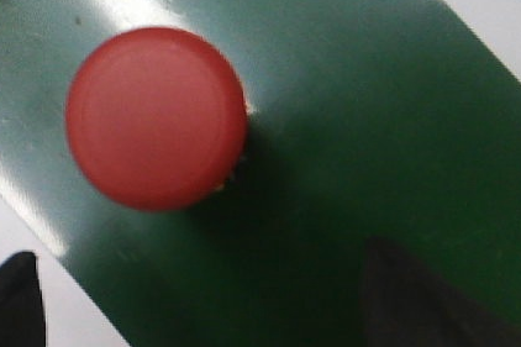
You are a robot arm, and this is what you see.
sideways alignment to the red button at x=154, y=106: 0.010 m left.
